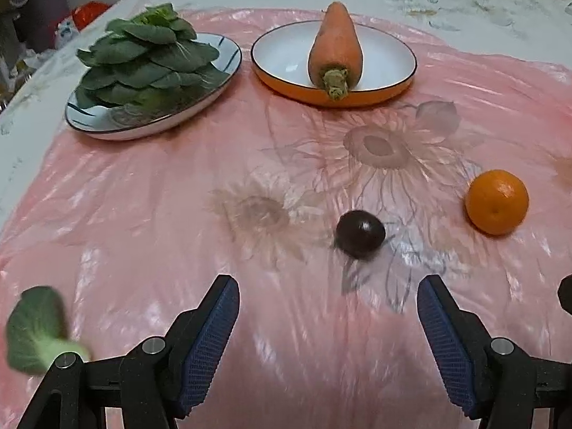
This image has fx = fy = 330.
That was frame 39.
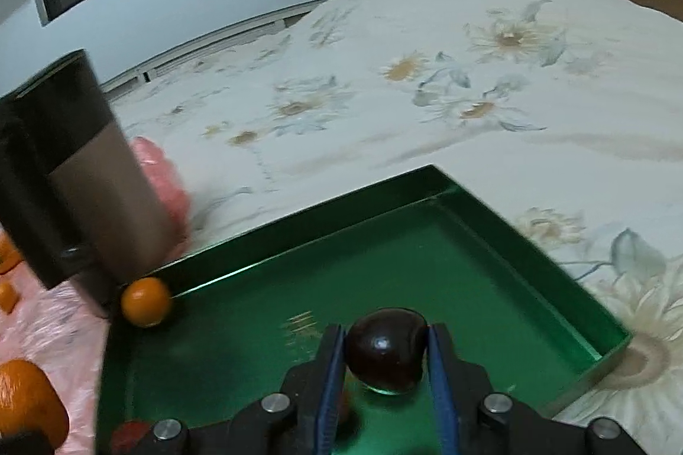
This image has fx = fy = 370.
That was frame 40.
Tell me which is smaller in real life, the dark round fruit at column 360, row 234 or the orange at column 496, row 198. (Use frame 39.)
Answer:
The dark round fruit.
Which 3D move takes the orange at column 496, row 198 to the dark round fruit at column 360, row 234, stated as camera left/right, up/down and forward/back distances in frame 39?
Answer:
Left by 89 mm, down by 20 mm, back by 9 mm.
